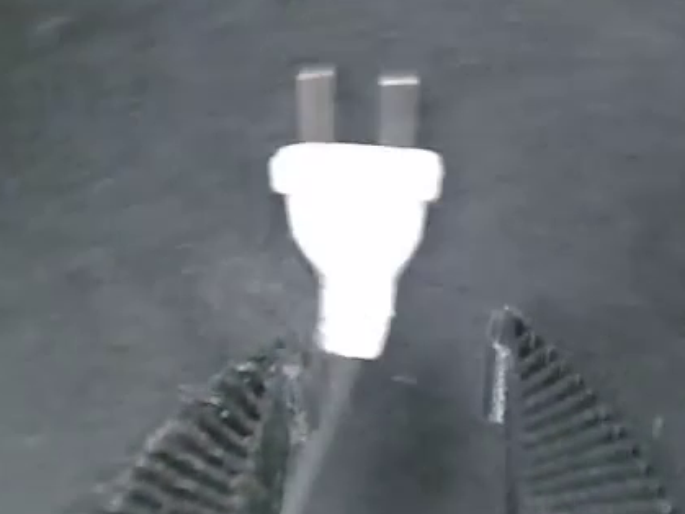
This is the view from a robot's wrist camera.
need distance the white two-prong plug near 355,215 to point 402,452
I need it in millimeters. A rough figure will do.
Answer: roughly 51mm
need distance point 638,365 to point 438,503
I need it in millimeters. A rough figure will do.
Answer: roughly 49mm
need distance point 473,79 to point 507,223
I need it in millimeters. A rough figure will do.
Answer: roughly 27mm
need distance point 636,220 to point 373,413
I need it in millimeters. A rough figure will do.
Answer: roughly 63mm
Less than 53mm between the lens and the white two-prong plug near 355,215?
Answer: no
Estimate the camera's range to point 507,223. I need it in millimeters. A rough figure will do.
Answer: roughly 137mm
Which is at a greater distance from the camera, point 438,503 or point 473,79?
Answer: point 438,503
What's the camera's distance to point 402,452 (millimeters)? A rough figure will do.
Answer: roughly 149mm
